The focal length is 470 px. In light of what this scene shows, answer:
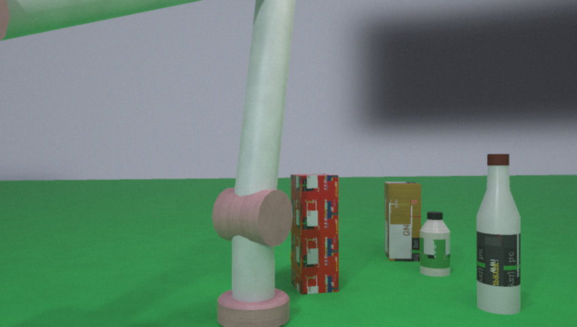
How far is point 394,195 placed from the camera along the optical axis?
1.028 m

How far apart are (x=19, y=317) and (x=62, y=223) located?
3.486 feet

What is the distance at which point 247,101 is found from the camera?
0.662m

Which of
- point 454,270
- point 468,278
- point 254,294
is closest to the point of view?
point 254,294

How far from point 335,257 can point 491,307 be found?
0.812ft

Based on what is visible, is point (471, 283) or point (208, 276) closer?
point (471, 283)

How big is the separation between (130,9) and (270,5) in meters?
0.228

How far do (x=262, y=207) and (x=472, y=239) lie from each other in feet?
2.903

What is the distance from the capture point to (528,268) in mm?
960

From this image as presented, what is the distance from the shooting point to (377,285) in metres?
0.840

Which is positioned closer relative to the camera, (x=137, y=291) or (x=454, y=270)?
(x=137, y=291)

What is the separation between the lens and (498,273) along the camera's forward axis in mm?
681

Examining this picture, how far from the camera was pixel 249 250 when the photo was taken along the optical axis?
0.631 m

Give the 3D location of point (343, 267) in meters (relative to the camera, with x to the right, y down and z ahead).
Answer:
(0.115, 0.215, 0.977)

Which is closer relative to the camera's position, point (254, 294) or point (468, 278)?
point (254, 294)

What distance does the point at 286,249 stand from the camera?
1.168m

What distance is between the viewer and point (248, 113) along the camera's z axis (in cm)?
65.5

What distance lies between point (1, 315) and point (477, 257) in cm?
71.0

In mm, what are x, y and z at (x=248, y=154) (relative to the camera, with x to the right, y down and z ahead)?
(-55, -13, 644)

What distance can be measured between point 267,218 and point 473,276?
19.38 inches

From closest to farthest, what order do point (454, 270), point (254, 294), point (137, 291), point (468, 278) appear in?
point (254, 294)
point (137, 291)
point (468, 278)
point (454, 270)

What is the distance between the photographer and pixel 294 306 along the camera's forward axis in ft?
2.363

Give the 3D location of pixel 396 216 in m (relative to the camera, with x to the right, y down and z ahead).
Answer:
(0.235, 0.115, 1.028)
